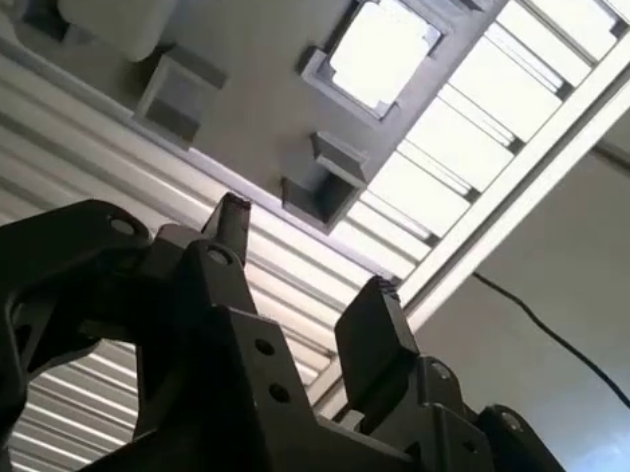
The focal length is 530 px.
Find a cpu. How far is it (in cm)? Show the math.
Position in the image: (381, 46)
Edges: (347, 29), (412, 76)
Span in pixels = sqrt((412 - 347)**2 + (76 - 29)**2) = 80 px
Actual span ~ 4.3 cm
Distance = focal length * actual span / span in pixels = 530 * 4.3 / 80 = 28.5 cm
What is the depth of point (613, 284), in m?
1.366
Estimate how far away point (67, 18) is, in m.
0.158
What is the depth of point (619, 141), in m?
1.174
